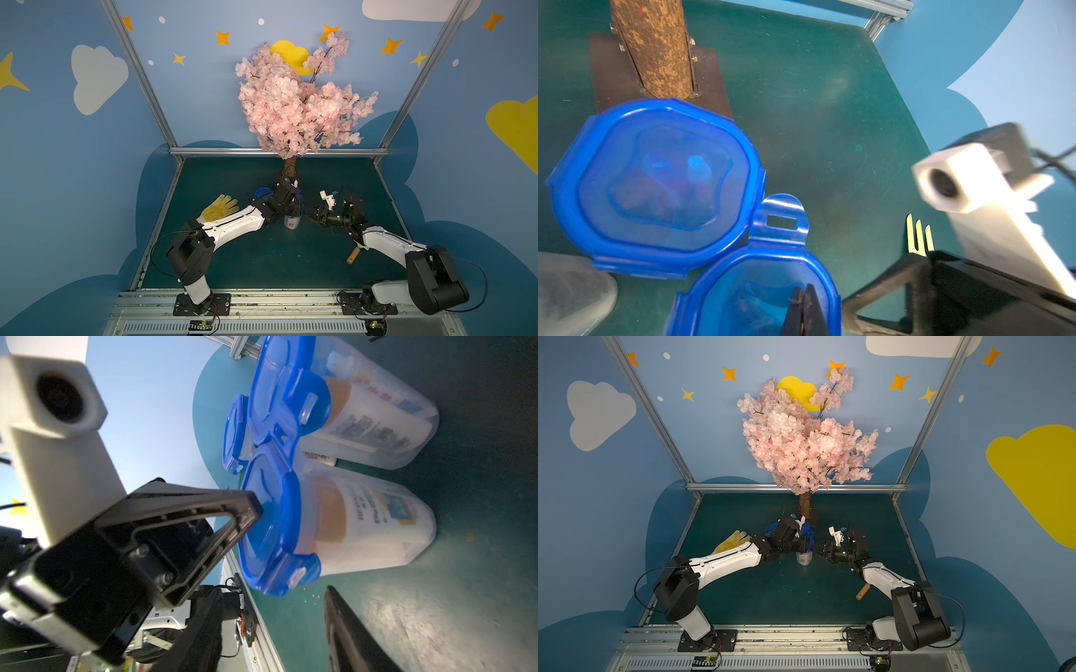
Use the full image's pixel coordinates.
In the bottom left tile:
<question>Is the gripper going to be short of the kits @ <363, 517> even after moving 0.7 inches in the direction it points?</question>
<answer>yep</answer>
<question>To center the gripper on the kits @ <363, 517>, go left or right?</question>
<answer>right</answer>
<question>The kits @ <363, 517>: how far above or below the gripper axis, as the wrist camera sees it?</question>
<answer>up by 0.9 inches</answer>
